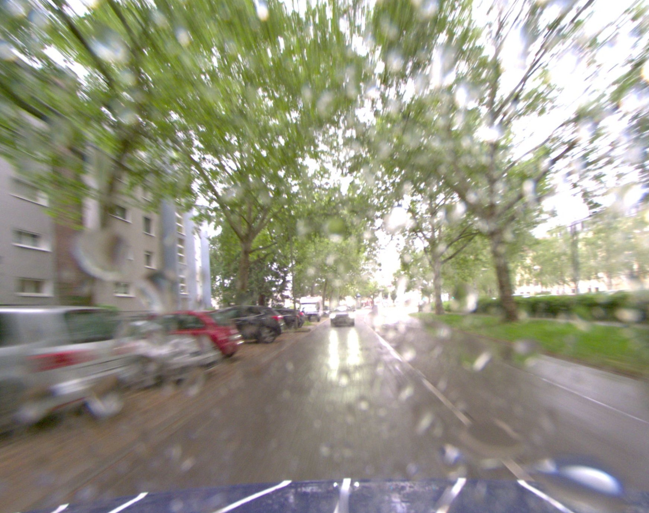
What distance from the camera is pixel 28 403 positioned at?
4032 mm

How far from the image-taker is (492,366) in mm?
8194

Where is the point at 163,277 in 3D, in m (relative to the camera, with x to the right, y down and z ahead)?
(-13.68, 1.99, 30.43)

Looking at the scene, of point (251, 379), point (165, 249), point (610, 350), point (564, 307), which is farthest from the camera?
point (165, 249)

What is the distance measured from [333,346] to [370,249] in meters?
21.8

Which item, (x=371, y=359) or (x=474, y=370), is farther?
(x=371, y=359)

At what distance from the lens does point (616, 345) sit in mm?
9669

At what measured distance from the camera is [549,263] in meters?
43.2

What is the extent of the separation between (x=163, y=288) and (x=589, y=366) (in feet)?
99.5

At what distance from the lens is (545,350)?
970 centimetres

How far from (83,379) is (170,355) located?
2.16 meters

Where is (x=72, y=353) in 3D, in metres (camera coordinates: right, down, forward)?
(-3.27, 1.28, 4.56)

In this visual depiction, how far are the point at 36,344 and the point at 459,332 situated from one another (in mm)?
18358

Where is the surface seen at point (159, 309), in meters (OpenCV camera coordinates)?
(-13.61, 4.57, 29.17)

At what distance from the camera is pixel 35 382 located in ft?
13.5

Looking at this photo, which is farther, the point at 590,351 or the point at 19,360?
the point at 590,351

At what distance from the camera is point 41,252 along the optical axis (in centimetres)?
2175

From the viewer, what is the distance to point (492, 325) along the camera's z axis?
64.5 feet

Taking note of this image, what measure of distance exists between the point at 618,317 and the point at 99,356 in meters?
21.7

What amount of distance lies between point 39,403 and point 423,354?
9.78 m

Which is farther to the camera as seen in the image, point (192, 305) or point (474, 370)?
point (192, 305)

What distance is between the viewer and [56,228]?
22771 millimetres

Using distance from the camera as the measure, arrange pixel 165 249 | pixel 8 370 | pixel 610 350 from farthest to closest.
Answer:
pixel 165 249
pixel 610 350
pixel 8 370
